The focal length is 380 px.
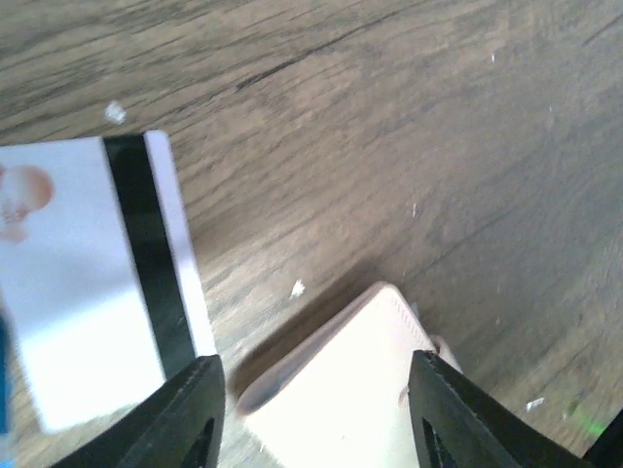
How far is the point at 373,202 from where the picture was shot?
15.7 cm

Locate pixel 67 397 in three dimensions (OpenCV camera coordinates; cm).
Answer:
(-7.8, 5.0, 11.8)

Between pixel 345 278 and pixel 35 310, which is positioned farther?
pixel 345 278

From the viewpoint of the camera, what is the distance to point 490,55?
17.3 centimetres

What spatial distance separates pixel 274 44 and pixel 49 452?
0.15 meters

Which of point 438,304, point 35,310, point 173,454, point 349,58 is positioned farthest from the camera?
point 438,304

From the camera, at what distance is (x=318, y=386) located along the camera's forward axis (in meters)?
0.14

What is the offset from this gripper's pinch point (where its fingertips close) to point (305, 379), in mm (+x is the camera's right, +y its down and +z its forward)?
(-4, 16, 40)

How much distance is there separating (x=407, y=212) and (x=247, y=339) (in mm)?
85

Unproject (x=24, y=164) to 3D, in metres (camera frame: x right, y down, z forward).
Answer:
(-0.081, -0.020, 0.106)

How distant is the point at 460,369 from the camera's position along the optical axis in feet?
0.63

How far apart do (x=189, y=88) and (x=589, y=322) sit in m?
0.26

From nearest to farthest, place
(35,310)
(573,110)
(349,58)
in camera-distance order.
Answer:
(35,310) → (349,58) → (573,110)

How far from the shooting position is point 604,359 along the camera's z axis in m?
0.25

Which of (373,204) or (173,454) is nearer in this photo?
(173,454)

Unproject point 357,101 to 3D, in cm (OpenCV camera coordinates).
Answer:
(1.6, -5.3, 14.8)

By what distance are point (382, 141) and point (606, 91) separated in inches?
6.17

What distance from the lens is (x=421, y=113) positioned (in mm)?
161

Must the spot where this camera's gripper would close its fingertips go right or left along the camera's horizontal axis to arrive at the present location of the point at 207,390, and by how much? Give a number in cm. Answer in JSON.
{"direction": "left", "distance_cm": 2.4}

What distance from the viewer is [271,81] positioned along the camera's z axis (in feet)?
0.43

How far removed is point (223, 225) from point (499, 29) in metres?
0.15

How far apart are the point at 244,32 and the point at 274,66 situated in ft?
0.05

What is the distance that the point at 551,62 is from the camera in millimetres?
191

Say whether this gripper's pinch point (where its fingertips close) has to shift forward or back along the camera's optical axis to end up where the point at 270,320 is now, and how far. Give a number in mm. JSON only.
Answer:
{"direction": "forward", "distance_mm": 49}

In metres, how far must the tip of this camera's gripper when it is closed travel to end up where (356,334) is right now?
0.05

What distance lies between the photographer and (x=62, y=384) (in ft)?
0.38
